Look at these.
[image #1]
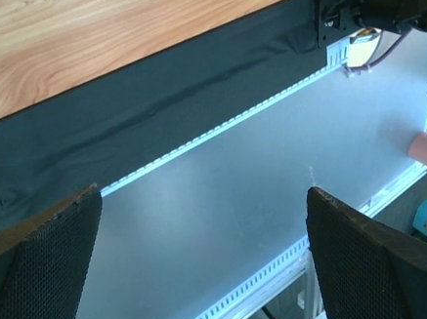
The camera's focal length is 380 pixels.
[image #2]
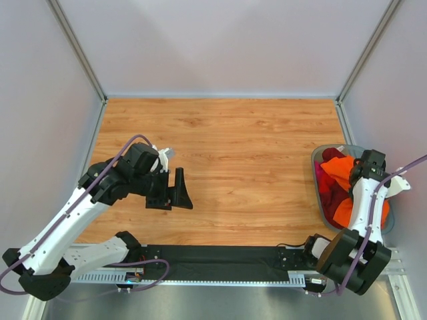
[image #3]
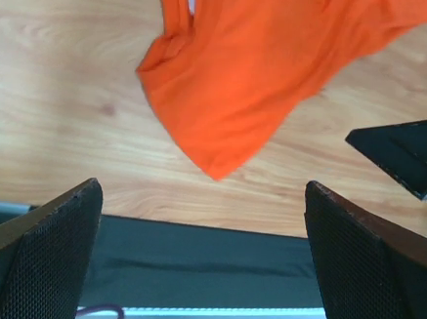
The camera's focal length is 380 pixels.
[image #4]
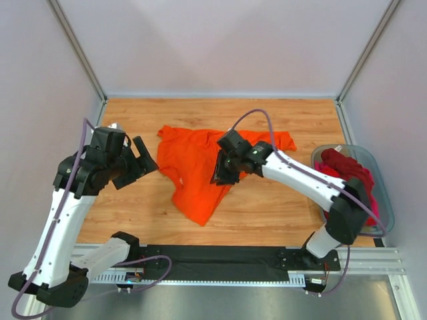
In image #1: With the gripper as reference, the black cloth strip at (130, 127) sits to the left.
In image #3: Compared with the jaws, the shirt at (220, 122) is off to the right.
